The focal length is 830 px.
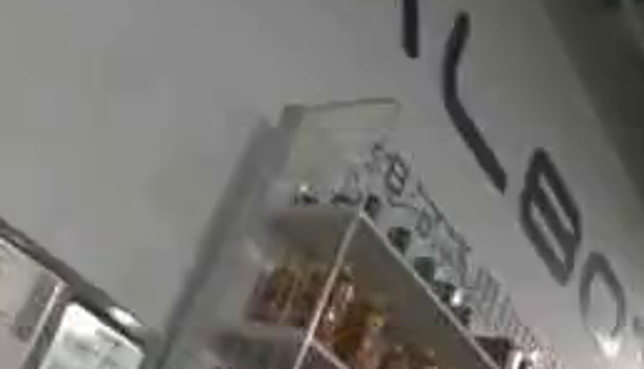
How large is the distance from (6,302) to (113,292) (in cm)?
116.9

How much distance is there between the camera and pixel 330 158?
2.200 metres

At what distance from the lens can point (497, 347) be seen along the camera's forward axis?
2.665 metres

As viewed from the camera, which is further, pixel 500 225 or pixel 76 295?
pixel 500 225

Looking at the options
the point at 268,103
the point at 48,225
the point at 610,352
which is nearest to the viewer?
the point at 48,225

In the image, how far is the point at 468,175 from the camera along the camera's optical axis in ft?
10.136

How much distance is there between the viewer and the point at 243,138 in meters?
2.134

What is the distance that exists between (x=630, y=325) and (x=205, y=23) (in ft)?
11.051

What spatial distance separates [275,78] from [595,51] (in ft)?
7.918

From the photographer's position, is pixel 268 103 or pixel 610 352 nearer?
pixel 268 103

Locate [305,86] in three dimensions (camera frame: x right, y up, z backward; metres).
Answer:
(-0.049, 0.272, -2.343)

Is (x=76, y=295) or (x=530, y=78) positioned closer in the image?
(x=76, y=295)

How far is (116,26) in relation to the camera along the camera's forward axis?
5.994 feet

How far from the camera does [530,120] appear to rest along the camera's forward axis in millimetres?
3523

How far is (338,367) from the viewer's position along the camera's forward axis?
1.839 m

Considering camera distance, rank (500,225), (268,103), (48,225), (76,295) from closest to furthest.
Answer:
1. (76,295)
2. (48,225)
3. (268,103)
4. (500,225)

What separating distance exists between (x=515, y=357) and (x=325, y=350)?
1127 millimetres

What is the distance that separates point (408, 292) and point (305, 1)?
870mm

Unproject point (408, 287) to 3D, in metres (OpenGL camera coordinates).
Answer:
(0.212, -0.260, -2.067)

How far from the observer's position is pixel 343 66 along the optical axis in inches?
97.91

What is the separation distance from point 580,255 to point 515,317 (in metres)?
0.736

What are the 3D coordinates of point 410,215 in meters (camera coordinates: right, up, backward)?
(0.289, -0.107, -2.760)

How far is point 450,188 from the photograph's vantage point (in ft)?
9.739
